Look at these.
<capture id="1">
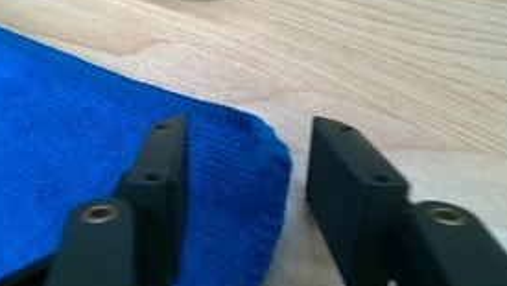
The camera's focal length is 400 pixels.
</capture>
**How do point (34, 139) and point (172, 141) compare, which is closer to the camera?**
Of point (34, 139) and point (172, 141), the shallower in depth is point (172, 141).

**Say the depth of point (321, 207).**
The camera sees point (321, 207) at a depth of 98 mm.

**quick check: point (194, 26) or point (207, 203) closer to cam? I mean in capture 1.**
Of point (194, 26) and point (207, 203), nearest the camera position is point (207, 203).

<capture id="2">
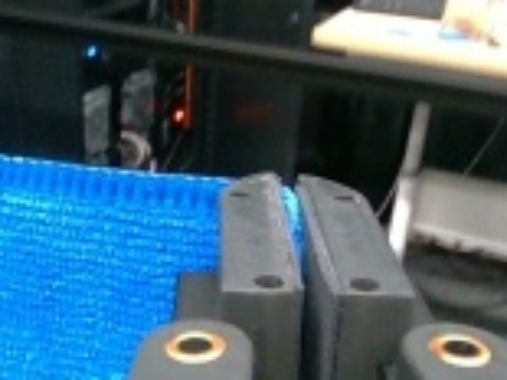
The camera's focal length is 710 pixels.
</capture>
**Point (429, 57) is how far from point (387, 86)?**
The actual distance between point (387, 86) and point (429, 57) is close to 143 mm.

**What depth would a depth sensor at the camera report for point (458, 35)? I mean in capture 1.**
Along the camera's viewing axis, point (458, 35) is 146 mm out.

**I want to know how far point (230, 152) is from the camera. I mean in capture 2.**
The camera's distance to point (230, 152) comes out to 1914 mm.

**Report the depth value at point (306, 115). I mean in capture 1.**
The depth of point (306, 115) is 129 mm.

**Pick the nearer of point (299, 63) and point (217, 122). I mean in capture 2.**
Looking at point (299, 63) and point (217, 122), the camera sits closer to point (299, 63).

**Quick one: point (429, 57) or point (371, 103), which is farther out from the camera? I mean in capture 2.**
Comparing point (371, 103) with point (429, 57), the object at greater depth is point (371, 103).

